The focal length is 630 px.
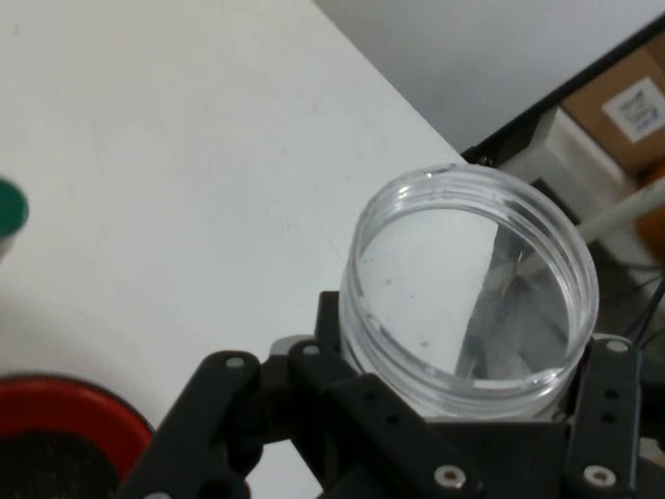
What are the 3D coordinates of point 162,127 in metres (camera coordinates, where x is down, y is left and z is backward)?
(-0.103, 0.145, -0.537)

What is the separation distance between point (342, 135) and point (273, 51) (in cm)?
11.3

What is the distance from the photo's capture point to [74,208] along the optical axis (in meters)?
0.461

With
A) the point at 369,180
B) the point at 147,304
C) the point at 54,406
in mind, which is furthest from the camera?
the point at 369,180

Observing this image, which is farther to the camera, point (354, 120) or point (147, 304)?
point (354, 120)

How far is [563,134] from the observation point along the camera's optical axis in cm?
116.6

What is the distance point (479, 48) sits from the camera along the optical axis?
1.021m

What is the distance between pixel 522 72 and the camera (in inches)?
40.43

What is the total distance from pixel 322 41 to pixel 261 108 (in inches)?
6.16

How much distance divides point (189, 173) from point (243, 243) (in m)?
0.075

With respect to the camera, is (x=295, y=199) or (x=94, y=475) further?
(x=295, y=199)

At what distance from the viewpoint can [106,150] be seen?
1.628 ft

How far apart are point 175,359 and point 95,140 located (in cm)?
18.3

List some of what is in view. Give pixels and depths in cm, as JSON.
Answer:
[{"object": "red bowl", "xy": [62, 437], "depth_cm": 37.0}]

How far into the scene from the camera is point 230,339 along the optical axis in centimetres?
48.7

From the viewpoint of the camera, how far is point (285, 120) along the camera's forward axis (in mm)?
628

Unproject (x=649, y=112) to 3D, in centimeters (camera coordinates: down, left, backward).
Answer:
(-24.6, -57.2, -114.8)

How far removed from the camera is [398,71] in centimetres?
110.4
